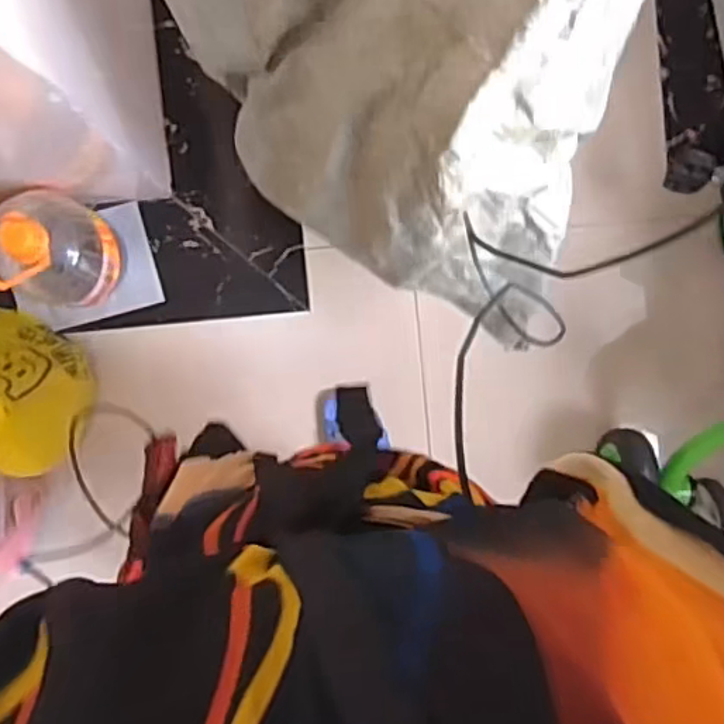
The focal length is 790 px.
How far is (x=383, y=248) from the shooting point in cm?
86.7

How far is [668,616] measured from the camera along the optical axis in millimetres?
252

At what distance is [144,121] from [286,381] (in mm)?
505

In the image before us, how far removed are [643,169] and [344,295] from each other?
59.9 centimetres

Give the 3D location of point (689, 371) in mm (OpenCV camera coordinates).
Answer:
(634, 17, 1525)

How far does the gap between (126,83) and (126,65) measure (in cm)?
3.0

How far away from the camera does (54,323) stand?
4.351 ft

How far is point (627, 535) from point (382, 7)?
16.60 inches

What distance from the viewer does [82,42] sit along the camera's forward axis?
90.0 centimetres

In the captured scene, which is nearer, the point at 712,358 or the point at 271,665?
the point at 271,665

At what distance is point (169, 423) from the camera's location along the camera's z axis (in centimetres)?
148.2

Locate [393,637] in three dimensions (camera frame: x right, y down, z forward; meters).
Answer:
(0.011, 0.091, 0.262)

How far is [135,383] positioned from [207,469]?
80.6 centimetres

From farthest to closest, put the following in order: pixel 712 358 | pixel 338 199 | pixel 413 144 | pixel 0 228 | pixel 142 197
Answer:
pixel 712 358 > pixel 142 197 > pixel 0 228 > pixel 338 199 > pixel 413 144

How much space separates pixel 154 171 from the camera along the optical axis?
134.6 cm

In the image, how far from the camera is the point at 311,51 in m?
0.685

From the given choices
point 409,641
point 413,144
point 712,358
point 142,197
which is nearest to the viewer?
point 409,641

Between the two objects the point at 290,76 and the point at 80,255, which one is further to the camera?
the point at 80,255

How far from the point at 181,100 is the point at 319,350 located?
48.7cm

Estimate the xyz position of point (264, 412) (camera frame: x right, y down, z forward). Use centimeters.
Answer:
(-18.1, 9.2, 146.1)

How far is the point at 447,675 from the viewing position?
24.2 centimetres

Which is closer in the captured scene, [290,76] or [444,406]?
[290,76]

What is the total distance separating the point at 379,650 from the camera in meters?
0.255
